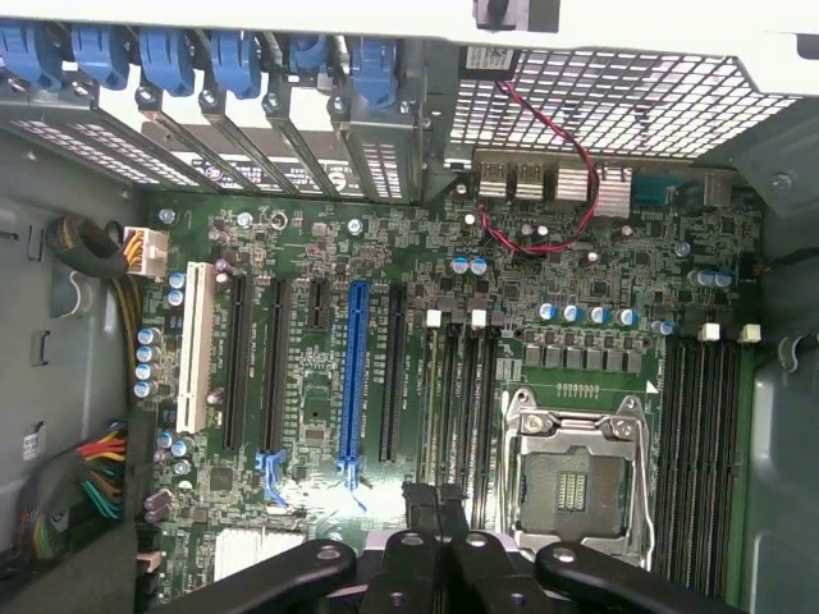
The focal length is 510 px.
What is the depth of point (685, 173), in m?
0.238
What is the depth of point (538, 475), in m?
0.258
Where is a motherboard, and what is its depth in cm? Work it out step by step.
Position in the image: (356, 363)
Endpoints: (145, 396), (663, 392)
Size in the image = sqrt((663 - 145)^2 + (396 - 392)^2) = 518 px
Real size: about 27.1 cm
Depth = focal length * real size / size in the image = 510 * 27.1 / 518 = 26.7 cm
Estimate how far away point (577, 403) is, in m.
0.260
